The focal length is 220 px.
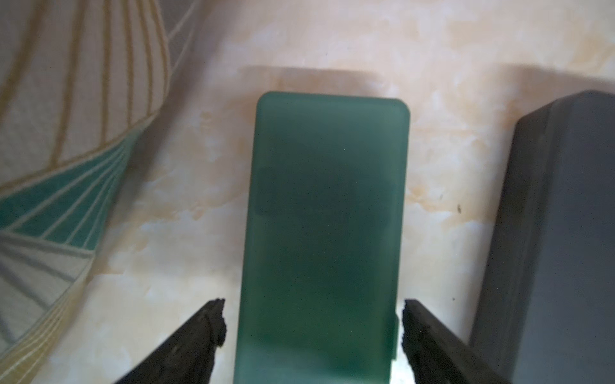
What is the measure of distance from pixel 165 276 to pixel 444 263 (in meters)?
0.15

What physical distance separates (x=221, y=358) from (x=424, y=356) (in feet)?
0.35

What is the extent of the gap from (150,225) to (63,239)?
0.156ft

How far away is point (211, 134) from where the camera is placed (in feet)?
0.40

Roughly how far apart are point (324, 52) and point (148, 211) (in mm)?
131

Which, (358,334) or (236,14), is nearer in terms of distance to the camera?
(358,334)

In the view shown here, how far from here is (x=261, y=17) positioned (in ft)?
0.40

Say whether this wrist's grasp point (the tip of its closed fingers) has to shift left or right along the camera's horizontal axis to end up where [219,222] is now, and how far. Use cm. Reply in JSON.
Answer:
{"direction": "left", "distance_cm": 5.2}

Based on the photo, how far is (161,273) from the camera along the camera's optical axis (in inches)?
4.91

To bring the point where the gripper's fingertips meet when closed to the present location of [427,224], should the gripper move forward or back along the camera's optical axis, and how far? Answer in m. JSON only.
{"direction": "forward", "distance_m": 0.018}

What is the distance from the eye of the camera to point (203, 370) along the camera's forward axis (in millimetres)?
84

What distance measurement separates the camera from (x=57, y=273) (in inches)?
3.33

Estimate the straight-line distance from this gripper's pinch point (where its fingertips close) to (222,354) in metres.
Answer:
0.07

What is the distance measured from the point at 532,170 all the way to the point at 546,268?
0.04 m

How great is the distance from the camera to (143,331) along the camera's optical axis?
0.411 ft

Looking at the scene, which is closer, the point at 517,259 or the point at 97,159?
the point at 97,159

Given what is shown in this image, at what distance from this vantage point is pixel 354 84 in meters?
0.12

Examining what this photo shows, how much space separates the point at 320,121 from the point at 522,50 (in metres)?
0.11

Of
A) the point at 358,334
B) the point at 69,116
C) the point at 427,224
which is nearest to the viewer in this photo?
the point at 69,116

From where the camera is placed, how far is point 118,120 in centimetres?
7.1

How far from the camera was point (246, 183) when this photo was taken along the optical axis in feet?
0.40

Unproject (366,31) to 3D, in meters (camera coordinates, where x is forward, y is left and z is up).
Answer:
(0.117, -0.030, 0.080)

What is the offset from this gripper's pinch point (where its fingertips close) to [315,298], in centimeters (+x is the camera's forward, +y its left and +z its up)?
(-0.2, -0.2, 0.7)

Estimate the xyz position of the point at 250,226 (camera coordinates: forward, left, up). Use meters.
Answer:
(0.096, 0.027, -0.015)

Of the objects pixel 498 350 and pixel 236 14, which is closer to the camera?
pixel 498 350

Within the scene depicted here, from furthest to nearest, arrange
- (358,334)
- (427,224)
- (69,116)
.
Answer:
(427,224) → (358,334) → (69,116)

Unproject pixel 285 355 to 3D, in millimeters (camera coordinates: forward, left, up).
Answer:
(94, 11, -67)
